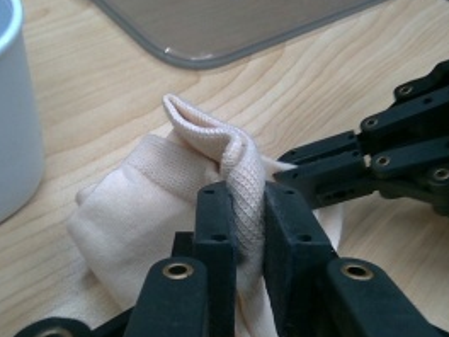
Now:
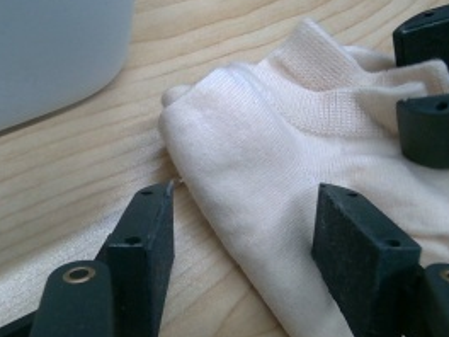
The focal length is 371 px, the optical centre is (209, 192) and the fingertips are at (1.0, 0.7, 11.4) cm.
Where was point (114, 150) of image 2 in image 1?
[36, 259]
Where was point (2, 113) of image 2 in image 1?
out of view
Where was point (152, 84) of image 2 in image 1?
[69, 192]
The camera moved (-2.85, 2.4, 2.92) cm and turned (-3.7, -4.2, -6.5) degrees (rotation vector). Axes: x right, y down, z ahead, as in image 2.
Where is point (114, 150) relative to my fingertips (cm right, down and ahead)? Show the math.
Same point in image 1: (36, 259)
Lens distortion: small
Without the rotation = (36, 259) rotated by (3.7, 4.2, 6.5) degrees = (64, 215)
Disparity in y = 215 - 150 = 65 px
Pixels from centre = 215 - 192 = 23 px
Depth = (focal length * move down - pixels from centre * move ahead) / disparity = (371 * 2.4 - 23 * 2.92) / 65 = (890.4 - 67.16) / 65 = 823.24 / 65 = 12.7 cm
Right of the camera = (x - centre x) * depth / focal length = (114 - 209) * 12.7 / 371 = -3.3 cm
Down from the camera = (y - centre y) * depth / focal length = (150 - 192) * 12.7 / 371 = -1.4 cm
Offset = (right, down, depth) - fingertips = (-3.3, -1.4, 12.7) - (1.0, 0.7, 11.4) = (-4.3, -2.1, 1.3) cm
Between the fingers? no
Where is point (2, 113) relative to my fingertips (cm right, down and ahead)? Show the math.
Same point in image 1: out of view, so can't triangulate
Depth: about 11.0 cm
Right of the camera = (x - centre x) * depth / focal length = (2 - 209) * 11.0 / 371 = -6.1 cm
Down from the camera = (y - centre y) * depth / focal length = (113 - 192) * 11.0 / 371 = -2.3 cm
Offset = (right, down, depth) - fingertips = (-6.1, -2.3, 11.0) - (1.0, 0.7, 11.4) = (-7.1, -3.0, -0.4) cm
Between the fingers? no
